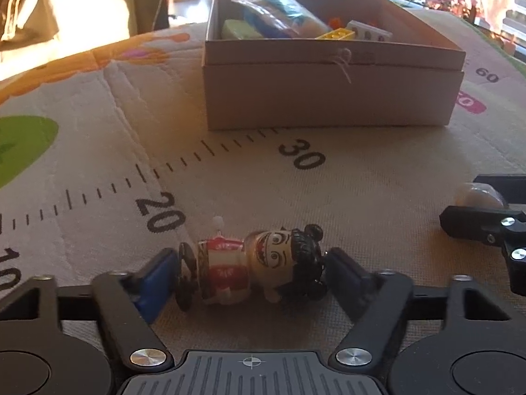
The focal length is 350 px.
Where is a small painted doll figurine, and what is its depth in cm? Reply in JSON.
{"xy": [281, 262], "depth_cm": 12.6}
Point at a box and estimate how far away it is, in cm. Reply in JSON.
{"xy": [408, 79], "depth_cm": 22.8}
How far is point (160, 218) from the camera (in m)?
0.189
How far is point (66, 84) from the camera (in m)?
0.320
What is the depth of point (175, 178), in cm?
21.4
